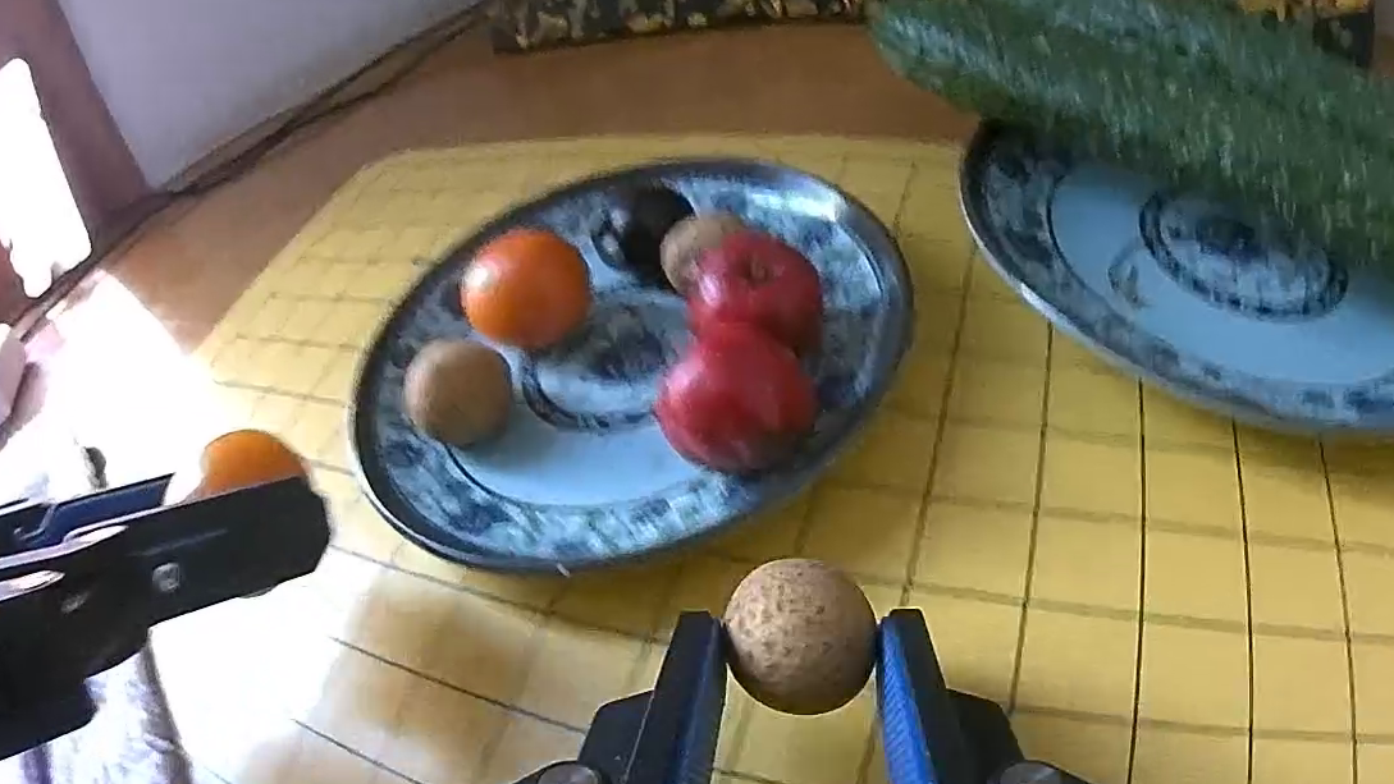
Q1. Turned a quarter turn counterclockwise, would the tan round fruit seen at column 799, row 620 sit above the orange seen at column 529, row 279 in the picture?
A1. yes

Q2. If you reflected this image in a mirror held along its side edge, would the reflection show the tan round fruit seen at column 799, row 620 to the right or left of the orange seen at column 529, row 279?
A2. left

Q3. If a cord tied at the lens exactly reached the orange seen at column 529, row 279, would it be too short for the tan round fruit seen at column 799, row 620?
A3. no

